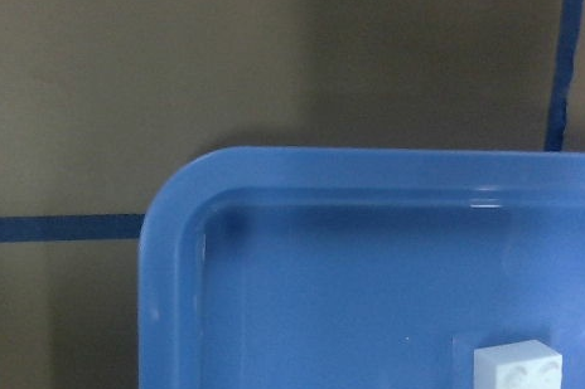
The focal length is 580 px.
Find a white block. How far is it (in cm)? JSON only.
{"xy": [518, 374], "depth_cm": 25.4}
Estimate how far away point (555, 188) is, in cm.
22.5
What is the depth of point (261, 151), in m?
0.200
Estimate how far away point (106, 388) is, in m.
0.242
